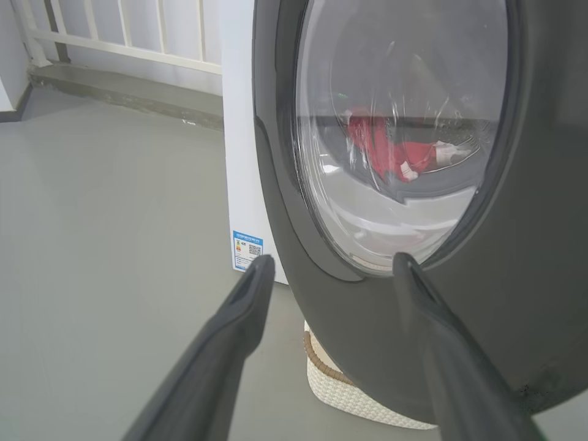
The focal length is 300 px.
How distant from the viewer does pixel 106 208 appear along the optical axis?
0.74 metres

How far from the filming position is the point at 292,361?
523mm

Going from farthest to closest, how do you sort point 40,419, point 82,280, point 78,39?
point 78,39 → point 82,280 → point 40,419

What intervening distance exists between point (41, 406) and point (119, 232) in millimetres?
353

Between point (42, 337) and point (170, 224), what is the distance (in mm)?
315

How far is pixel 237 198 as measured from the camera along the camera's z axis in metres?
0.56

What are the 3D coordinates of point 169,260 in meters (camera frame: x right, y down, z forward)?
(-0.255, 0.084, 0.652)

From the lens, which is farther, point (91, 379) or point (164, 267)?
point (164, 267)

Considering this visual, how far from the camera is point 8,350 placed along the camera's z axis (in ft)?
1.55

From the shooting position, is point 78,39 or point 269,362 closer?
point 269,362

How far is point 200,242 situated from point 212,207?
0.436 ft

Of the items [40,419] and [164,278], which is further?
[164,278]

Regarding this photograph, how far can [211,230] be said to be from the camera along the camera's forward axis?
0.74 metres

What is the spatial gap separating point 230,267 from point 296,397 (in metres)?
0.30

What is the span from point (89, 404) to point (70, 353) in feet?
0.30

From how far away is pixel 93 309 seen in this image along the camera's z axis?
0.54m

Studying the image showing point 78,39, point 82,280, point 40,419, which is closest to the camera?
point 40,419

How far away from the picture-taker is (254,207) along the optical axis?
22.10 inches

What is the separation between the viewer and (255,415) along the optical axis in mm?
448

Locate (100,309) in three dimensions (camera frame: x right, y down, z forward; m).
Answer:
(-0.331, 0.155, 0.545)

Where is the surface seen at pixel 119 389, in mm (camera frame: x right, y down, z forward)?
(-256, 250, 453)

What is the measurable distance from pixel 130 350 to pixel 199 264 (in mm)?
204

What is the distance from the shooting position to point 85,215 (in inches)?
28.25
